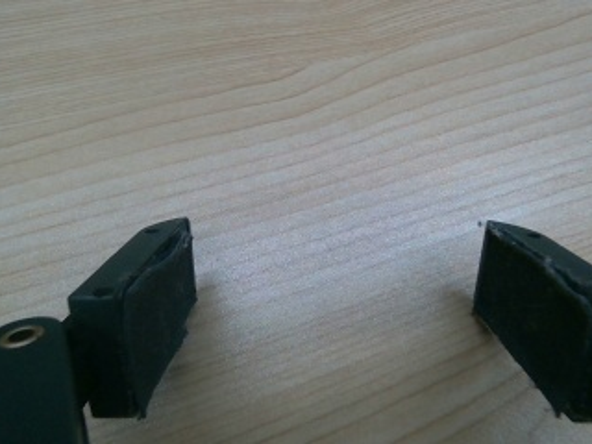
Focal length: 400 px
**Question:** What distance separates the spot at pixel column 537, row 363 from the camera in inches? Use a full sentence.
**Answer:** The estimated depth of the spot at pixel column 537, row 363 from the camera is 3 inches.

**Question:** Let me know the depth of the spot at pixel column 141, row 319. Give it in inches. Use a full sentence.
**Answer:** The distance between the camera and the spot at pixel column 141, row 319 comes out to 3 inches.

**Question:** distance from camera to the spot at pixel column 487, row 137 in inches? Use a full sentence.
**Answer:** The spot at pixel column 487, row 137 has a depth from the camera of 5 inches.

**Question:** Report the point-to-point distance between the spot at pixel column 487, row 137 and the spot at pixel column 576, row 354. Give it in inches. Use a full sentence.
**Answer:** The spot at pixel column 487, row 137 and the spot at pixel column 576, row 354 are 3 inches apart.

